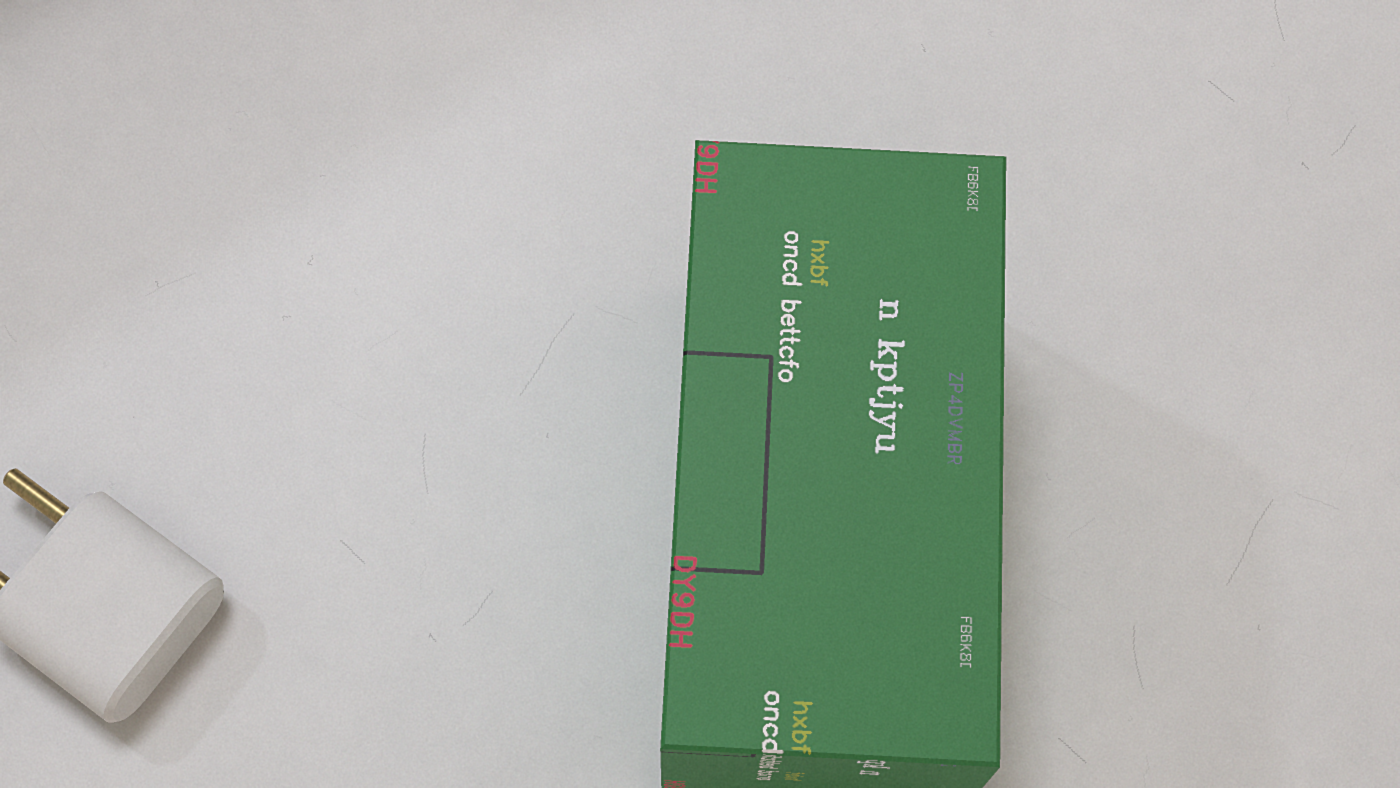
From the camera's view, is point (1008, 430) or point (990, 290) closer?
point (990, 290)

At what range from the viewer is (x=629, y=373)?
50.5 centimetres

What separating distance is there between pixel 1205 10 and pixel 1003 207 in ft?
0.424

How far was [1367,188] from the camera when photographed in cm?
52.1

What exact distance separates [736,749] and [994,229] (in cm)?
11.1

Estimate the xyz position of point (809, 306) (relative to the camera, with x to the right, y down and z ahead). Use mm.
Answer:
(21, -16, 428)

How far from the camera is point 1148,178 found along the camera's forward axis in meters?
0.521

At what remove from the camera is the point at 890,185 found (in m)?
0.436

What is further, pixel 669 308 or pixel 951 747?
pixel 669 308

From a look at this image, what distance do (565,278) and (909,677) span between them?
0.147 metres

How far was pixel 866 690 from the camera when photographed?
0.405 meters

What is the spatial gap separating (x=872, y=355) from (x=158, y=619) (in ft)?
0.522

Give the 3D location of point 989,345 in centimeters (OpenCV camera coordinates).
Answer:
(5.4, -0.9, 42.6)

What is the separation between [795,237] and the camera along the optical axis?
1.417 feet

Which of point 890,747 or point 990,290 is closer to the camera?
point 890,747

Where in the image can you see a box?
(838, 472)

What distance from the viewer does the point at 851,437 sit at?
0.420 meters

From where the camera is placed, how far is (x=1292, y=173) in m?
0.522
